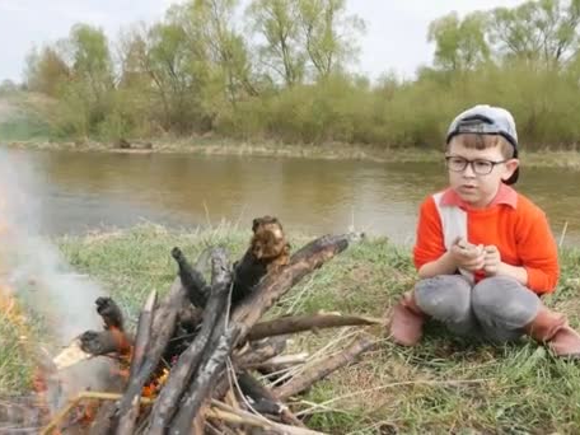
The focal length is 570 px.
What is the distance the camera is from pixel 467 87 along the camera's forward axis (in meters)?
28.2

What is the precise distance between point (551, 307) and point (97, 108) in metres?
27.3

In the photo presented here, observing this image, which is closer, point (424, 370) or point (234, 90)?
point (424, 370)

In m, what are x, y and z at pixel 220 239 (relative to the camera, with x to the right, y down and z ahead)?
(-0.71, 0.23, 5.81)

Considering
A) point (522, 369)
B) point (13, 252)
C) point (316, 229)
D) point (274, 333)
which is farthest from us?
point (316, 229)

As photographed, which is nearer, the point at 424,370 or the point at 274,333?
the point at 274,333

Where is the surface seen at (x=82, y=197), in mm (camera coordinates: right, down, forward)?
(-5327, -505, 14362)

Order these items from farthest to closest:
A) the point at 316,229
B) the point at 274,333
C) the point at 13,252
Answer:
the point at 316,229
the point at 13,252
the point at 274,333

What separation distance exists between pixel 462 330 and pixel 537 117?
26066 mm

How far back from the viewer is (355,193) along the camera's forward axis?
16.1m

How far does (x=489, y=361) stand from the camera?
111 inches

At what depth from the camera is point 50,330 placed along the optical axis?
3245mm

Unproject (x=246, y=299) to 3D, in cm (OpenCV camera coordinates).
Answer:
(-16, 30, 209)

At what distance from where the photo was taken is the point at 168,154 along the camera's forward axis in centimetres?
2708

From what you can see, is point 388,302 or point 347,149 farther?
point 347,149

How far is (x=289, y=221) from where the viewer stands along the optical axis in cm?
1172

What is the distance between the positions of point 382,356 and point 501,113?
1337mm

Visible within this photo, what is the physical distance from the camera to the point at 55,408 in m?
2.12

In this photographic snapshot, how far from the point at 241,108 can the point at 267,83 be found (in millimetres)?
3225

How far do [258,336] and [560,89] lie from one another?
27.6m

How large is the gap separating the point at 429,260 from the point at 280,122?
94.8ft

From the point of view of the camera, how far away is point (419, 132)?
2859cm

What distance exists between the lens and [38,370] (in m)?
2.38
